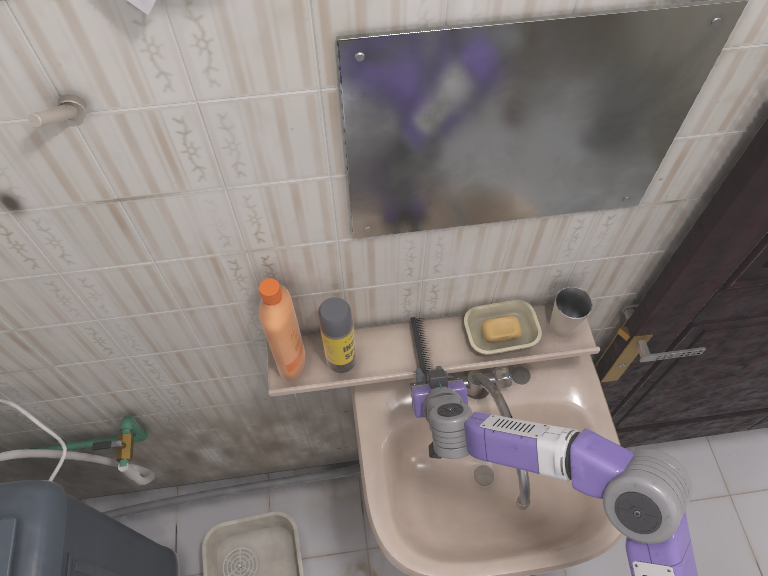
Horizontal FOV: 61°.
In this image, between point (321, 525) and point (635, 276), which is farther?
point (321, 525)

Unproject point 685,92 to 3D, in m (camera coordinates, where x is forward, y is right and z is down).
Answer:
(0.876, 0.407, -0.264)

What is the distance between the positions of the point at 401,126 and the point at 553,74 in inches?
7.96

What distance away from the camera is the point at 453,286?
4.135 ft

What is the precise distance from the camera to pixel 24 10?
65.4cm

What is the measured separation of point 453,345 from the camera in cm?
132.3

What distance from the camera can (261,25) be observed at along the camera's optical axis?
707mm

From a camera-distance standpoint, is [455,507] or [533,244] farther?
[455,507]

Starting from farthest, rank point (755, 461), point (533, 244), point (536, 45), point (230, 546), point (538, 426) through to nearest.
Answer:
point (755, 461) → point (230, 546) → point (533, 244) → point (538, 426) → point (536, 45)

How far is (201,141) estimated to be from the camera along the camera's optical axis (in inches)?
33.12

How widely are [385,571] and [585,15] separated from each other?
5.772 feet

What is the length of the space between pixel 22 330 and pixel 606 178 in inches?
41.31

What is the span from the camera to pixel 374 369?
1.297 m

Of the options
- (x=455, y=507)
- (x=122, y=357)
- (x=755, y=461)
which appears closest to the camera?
(x=122, y=357)

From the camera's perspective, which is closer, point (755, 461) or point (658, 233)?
point (658, 233)

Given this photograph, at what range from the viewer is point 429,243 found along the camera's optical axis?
112.0 cm

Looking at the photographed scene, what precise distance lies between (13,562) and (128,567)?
0.450 meters

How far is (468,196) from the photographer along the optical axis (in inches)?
39.65

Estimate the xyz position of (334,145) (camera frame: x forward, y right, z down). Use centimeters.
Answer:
(88.1, -6.7, -19.4)

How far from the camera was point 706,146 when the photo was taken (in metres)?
0.996

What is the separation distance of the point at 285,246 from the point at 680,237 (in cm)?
73.6

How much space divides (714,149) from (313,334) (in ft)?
2.626

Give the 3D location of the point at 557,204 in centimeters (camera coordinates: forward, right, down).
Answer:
(105.9, 28.3, -13.6)
